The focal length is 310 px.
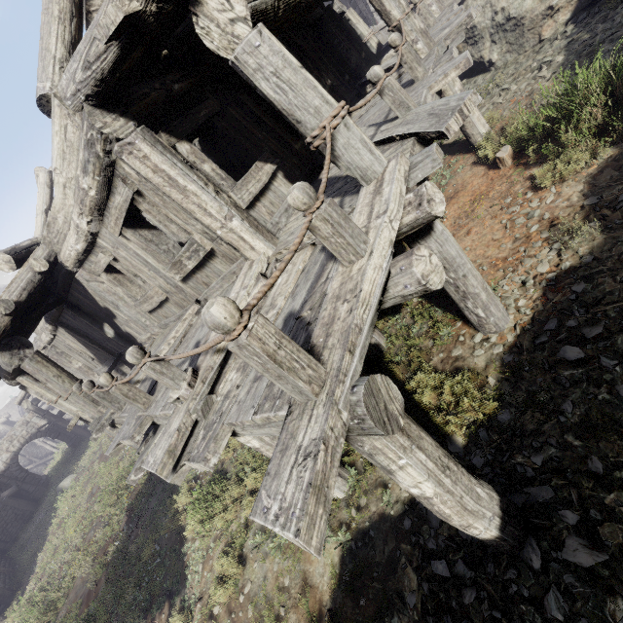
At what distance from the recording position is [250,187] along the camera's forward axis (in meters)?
4.88

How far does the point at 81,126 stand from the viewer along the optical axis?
388cm

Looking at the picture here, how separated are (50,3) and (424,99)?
5.06 m

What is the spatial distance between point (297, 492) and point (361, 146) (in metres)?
2.96

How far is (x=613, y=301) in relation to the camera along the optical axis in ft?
10.7

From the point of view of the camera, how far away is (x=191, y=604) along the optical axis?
17.8 ft

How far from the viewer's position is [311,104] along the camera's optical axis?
286 centimetres

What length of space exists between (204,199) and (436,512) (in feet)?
13.7

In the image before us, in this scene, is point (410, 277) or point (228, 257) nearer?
point (410, 277)

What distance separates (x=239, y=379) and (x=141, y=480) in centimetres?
1045

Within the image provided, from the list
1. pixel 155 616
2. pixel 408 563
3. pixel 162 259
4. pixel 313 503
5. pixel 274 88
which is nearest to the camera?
pixel 313 503

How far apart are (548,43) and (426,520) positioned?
9.98 m

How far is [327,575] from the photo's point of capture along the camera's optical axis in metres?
3.92

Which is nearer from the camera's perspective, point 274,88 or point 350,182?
point 274,88

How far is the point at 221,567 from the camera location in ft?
17.7

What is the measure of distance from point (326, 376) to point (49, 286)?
383 inches

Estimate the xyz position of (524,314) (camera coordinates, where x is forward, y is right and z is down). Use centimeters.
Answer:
(392, 267, 4)

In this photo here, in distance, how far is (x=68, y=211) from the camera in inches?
214

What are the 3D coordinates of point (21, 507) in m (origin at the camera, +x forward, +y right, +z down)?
(22.89, -21.28, 14.41)

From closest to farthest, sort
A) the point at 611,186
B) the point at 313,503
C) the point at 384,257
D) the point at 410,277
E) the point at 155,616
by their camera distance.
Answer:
the point at 313,503
the point at 410,277
the point at 384,257
the point at 611,186
the point at 155,616

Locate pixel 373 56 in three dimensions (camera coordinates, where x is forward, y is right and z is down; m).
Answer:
(9.84, 1.95, -8.04)

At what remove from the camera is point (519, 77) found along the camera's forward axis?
23.5ft

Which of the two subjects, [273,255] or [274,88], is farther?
[273,255]
